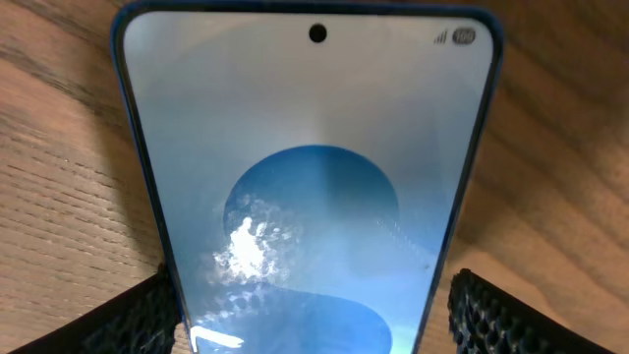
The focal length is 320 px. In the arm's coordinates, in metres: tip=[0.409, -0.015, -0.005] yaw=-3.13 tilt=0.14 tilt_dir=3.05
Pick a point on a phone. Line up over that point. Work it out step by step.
Phone: pixel (307, 104)
Going straight down, the gripper lands at: (313, 290)
Error right in the picture: about -0.002 m
Error up in the picture: about 0.056 m
Picture right, in the arm's axes = (cos(yaw), sin(yaw)) = (cos(-3.13), sin(-3.13)) = (-1.000, -0.012)
Picture up, in the arm's axes = (-sin(yaw), cos(yaw)) = (0.012, -1.000)
Move = error right * picture right + error up * picture up = -0.002 * (-1.000, -0.012) + 0.056 * (0.012, -1.000) = (0.003, -0.056) m
Goal = tip + move = (0.409, -0.015) + (0.003, -0.056) = (0.412, -0.071) m
Distance to move = sqrt(0.003^2 + (-0.056)^2) = 0.056 m
Lined up to begin with (within 0.02 m)? 0.056 >= 0.02, so no
